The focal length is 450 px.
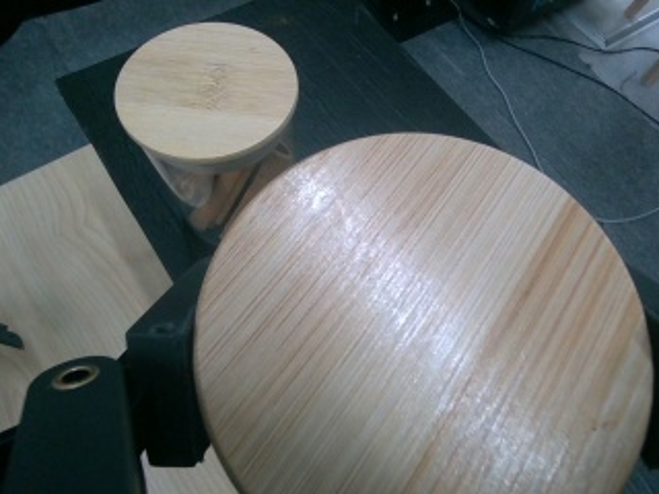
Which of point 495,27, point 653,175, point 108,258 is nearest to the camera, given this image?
point 108,258

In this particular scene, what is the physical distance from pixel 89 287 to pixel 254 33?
1.219ft

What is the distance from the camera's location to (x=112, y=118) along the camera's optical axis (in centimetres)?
28.0

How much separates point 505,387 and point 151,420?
0.056 meters

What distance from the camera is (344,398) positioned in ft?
0.217

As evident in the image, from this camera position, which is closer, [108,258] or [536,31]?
[108,258]

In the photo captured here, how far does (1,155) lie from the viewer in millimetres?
1292

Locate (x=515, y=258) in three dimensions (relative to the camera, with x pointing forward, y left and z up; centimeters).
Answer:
(7.3, -3.2, -0.2)

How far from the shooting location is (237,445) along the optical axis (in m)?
0.065

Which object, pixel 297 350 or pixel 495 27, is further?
pixel 495 27

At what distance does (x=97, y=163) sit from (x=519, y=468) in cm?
56.0

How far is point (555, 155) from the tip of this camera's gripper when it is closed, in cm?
139.8

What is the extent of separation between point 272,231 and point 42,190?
533mm

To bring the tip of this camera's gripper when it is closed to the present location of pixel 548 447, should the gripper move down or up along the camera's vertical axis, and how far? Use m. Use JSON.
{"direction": "down", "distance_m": 0.021}

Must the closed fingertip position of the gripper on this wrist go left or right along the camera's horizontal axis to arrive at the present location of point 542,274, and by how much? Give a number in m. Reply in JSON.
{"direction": "right", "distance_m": 0.017}

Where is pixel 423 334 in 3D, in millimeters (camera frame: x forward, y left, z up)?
(69, -15, -14)

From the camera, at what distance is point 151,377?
0.239 feet

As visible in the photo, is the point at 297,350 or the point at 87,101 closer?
the point at 297,350

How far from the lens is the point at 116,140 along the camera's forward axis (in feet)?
0.895

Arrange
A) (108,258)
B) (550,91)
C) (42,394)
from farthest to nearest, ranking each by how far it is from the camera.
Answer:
(550,91), (108,258), (42,394)

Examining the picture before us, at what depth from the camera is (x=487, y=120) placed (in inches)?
53.42

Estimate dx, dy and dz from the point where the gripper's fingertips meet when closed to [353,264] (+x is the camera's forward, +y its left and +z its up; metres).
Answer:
(-0.037, 0.015, 0.006)

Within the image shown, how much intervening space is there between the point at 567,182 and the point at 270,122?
52.16 inches

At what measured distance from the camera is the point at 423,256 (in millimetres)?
74

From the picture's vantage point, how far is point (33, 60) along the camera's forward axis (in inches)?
55.51

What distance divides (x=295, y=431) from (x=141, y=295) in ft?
1.438

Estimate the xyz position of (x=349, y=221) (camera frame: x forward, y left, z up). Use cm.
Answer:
(7.6, -0.3, 0.4)
